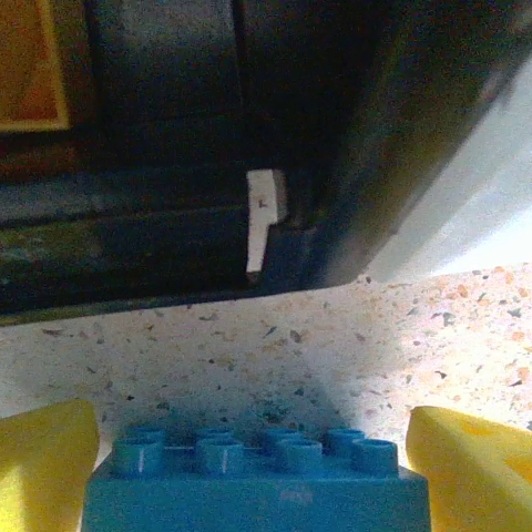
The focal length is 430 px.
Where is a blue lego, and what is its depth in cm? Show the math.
Location: (294, 482)
Edge pixels: (90, 479), (425, 479)
Apparent size = 425 - 90 = 335 px
Real size ≈ 6.1 cm
Distance = focal length × real size / apparent size = 430 × 6.1 / 335 = 7.8 cm
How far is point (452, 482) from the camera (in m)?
0.073
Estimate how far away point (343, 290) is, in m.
0.096
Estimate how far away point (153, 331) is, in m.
0.095
